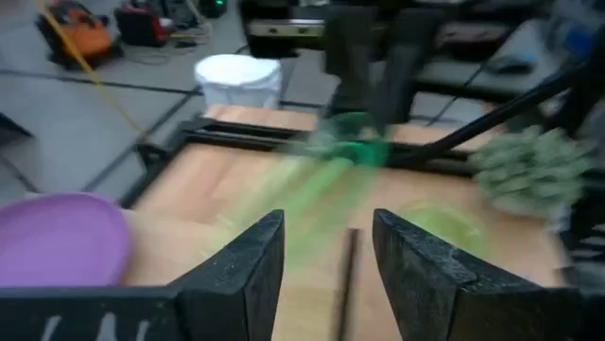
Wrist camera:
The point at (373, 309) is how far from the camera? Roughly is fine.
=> I'd estimate 41 centimeters.
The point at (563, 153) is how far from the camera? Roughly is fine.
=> I'd estimate 45 centimeters.
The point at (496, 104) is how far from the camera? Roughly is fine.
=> I'd estimate 78 centimeters.
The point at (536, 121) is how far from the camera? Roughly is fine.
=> I'd estimate 57 centimeters.
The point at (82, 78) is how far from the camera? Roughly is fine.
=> I'd estimate 290 centimeters.
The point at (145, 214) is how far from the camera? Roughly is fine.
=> I'd estimate 34 centimeters.
